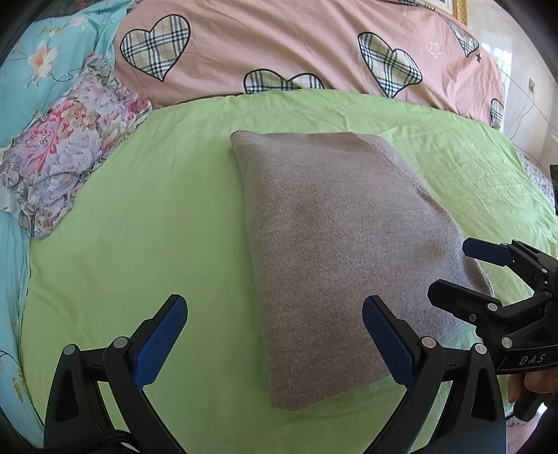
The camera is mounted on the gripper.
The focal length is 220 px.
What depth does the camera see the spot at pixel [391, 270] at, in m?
Roughly 0.149 m from the viewpoint.
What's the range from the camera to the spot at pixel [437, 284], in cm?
10.5 cm or so.
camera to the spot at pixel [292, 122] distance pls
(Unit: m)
Approximately 0.367 m.
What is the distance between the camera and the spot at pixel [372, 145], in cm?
The spot at pixel [372, 145] sits about 25.0 cm away.
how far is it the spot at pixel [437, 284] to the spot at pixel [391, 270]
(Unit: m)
Straight line: 0.046 m.
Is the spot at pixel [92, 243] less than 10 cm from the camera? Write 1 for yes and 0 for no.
0
